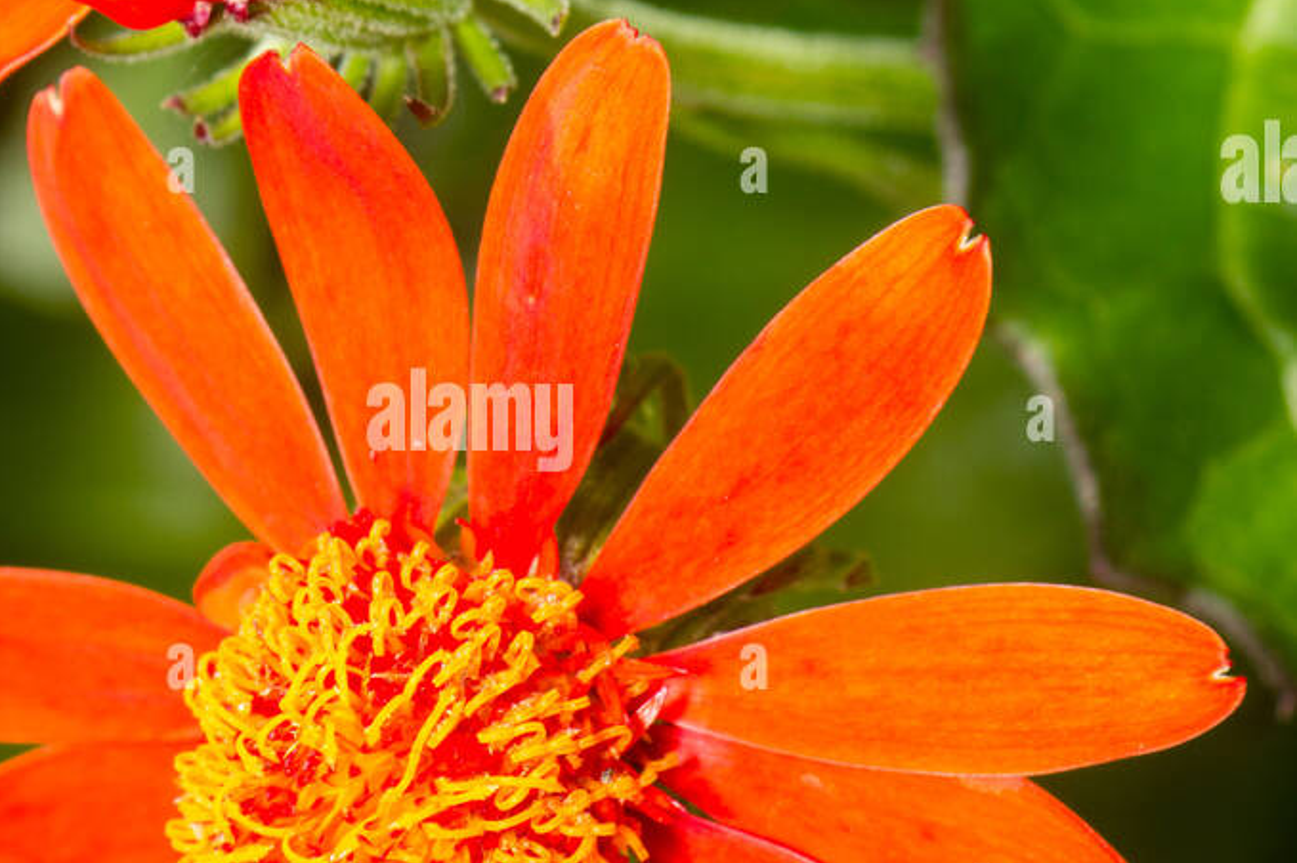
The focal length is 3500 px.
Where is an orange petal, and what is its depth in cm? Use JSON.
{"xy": [961, 680], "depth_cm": 10.6}
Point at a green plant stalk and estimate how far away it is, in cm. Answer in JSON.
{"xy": [778, 88], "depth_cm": 12.2}
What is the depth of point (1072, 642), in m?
0.104
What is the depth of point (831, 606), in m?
0.109
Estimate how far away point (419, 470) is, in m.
0.113
